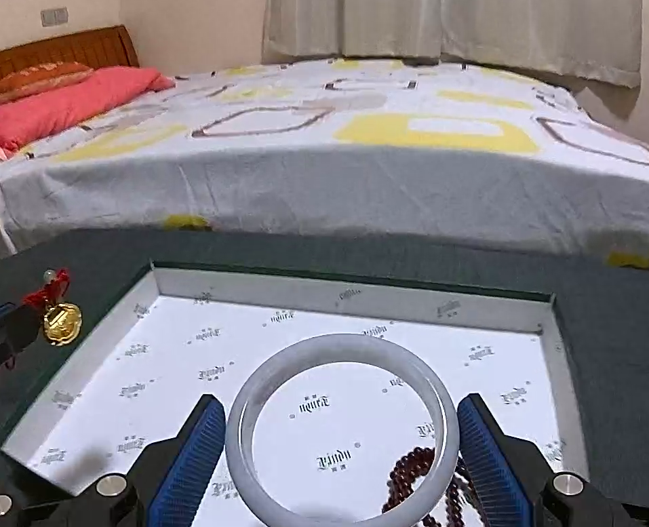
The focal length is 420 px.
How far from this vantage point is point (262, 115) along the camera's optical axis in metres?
0.718

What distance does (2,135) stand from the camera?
90.3cm

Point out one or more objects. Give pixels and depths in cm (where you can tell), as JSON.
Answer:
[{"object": "white jade bangle", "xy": [342, 442]}, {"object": "shallow box", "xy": [355, 291], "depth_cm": 30.9}, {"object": "dark red bead bracelet", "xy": [437, 517]}]

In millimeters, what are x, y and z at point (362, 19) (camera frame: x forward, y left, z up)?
(1553, -149, 1039)

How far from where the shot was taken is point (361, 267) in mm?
414

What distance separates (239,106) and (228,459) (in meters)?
0.856

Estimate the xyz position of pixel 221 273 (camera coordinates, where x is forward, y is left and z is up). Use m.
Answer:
(0.333, 0.084, -0.008)

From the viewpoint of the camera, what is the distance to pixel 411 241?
462 mm

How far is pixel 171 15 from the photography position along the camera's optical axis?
1.798 m

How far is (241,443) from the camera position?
0.114m

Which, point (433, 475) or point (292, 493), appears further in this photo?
point (292, 493)

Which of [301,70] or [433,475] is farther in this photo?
[301,70]

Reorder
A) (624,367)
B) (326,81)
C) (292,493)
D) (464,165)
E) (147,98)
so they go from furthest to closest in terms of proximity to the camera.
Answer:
(147,98) → (326,81) → (464,165) → (624,367) → (292,493)

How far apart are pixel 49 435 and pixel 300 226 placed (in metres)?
0.362

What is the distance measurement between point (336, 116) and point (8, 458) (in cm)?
61.9

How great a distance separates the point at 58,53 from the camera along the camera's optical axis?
1469mm

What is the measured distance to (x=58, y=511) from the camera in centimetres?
6.5

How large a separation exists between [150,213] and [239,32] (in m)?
1.619
